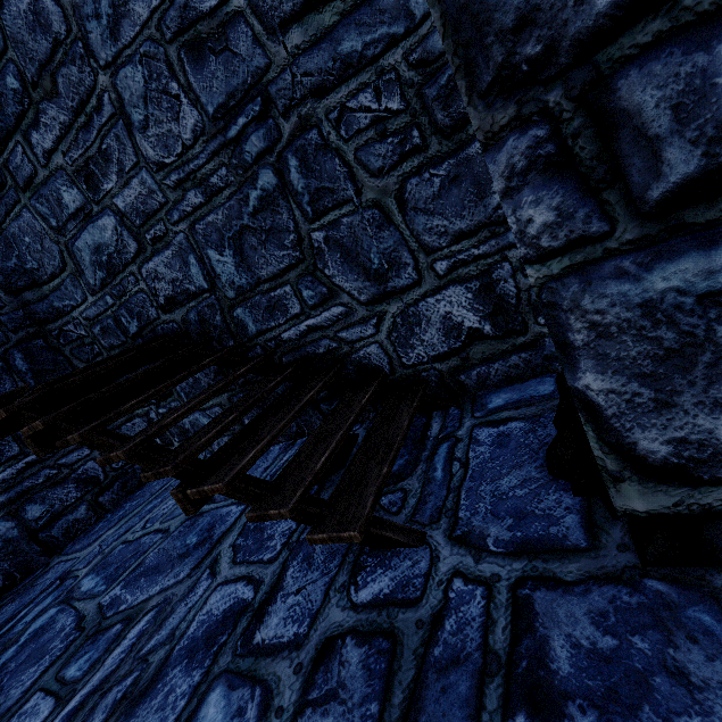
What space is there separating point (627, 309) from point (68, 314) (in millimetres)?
5818

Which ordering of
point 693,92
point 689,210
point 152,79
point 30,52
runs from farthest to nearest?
point 30,52 → point 152,79 → point 689,210 → point 693,92

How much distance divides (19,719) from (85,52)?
4.83 meters

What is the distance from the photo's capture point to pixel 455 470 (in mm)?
2291

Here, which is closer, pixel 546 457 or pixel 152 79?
pixel 546 457

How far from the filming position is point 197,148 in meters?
3.12

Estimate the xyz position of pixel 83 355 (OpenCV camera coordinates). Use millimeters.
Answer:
(-3743, -76, 4905)

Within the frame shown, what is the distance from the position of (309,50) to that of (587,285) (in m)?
2.61

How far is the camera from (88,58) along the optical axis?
10.3ft

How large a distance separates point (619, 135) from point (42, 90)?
4872 mm

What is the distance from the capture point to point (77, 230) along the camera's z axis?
13.2 feet

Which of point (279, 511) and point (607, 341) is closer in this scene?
point (607, 341)

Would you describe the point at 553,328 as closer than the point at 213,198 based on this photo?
Yes

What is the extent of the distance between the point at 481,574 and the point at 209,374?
356 centimetres

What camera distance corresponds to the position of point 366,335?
129 inches

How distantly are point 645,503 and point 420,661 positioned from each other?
1.02 metres

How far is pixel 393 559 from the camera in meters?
1.86

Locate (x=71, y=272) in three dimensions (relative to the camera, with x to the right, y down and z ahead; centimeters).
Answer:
(-346, -106, 434)

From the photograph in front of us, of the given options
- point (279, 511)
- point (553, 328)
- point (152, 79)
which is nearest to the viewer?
point (553, 328)

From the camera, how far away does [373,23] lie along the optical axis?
7.68ft

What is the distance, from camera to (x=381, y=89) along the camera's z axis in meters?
2.47

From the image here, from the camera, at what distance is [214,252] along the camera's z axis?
138 inches

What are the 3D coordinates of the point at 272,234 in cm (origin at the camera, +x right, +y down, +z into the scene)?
(-78, -111, 320)
